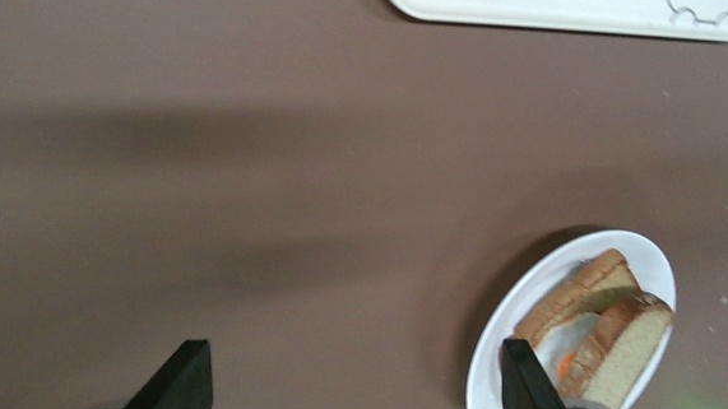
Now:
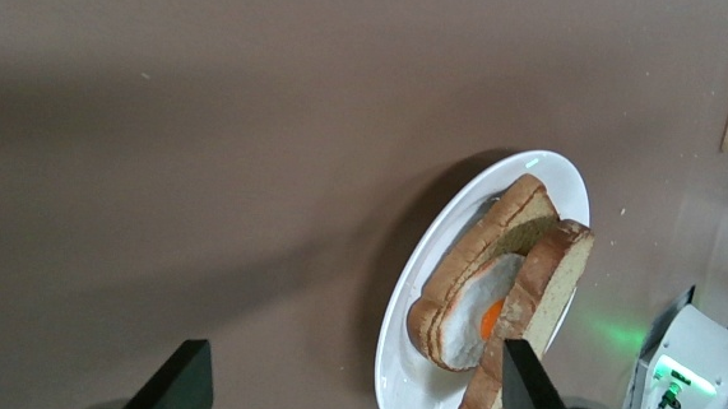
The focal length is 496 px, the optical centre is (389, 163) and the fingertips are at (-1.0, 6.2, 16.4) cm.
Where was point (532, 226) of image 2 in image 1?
[614, 293]
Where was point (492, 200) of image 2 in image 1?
[582, 266]
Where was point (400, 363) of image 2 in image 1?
[489, 386]
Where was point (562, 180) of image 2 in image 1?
[647, 259]
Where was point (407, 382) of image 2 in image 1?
[493, 403]
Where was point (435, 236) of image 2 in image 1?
[527, 287]
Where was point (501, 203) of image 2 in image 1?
[587, 269]
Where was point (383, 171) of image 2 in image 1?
[491, 230]
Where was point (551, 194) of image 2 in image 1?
[633, 268]
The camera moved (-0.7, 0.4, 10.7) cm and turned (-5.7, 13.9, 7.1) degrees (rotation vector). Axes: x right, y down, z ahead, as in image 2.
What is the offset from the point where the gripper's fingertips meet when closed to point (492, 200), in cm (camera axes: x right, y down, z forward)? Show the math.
In image 1: (582, 266)
Lens distortion: small
Corrected for the turn = (582, 266) rotated by (5.7, -13.9, -7.1) degrees = (459, 195)
Parallax in x = 459 - 492 = -33 px
Pixels from centre = 459 - 389 = 70 px
Depth = (focal length * move right - pixels from centre * move ahead) / parallax = (496 * (-0.7) - 70 * 10.7) / (-33) = (-347.2 - 749) / (-33) = -1096.2 / (-33) = 33.2 cm
Right of the camera = (x - centre x) * depth / focal length = (492 - 389) * 33.2 / 496 = 6.9 cm
Down from the camera = (y - centre y) * depth / focal length = (200 - 163) * 33.2 / 496 = 2.5 cm
Offset = (right, down, depth) - fingertips = (6.9, 2.5, 33.2) - (-1.0, 6.2, 16.4) = (7.9, -3.7, 16.8) cm
If I closed now, would that point be between the fingertips? no
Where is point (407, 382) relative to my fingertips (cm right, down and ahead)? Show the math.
In image 1: (493, 403)
Lens distortion: small
Corrected for the turn = (493, 403) rotated by (5.7, -13.9, -7.1) degrees = (394, 333)
Parallax in y = 333 - 382 = -49 px
Pixels from centre = 333 - 163 = 170 px
Depth = (focal length * move down - pixels from centre * move ahead) / parallax = (496 * 0.4 - 170 * 10.7) / (-49) = (198.4 - 1819) / (-49) = -1620.6 / (-49) = 33.1 cm
Right of the camera ~ 1.2 cm
Down from the camera ~ 14.8 cm
Offset = (right, down, depth) - fingertips = (1.2, 14.8, 33.1) - (-1.0, 6.2, 16.4) = (2.2, 8.6, 16.7) cm
If I closed now, would that point be between the fingertips? no
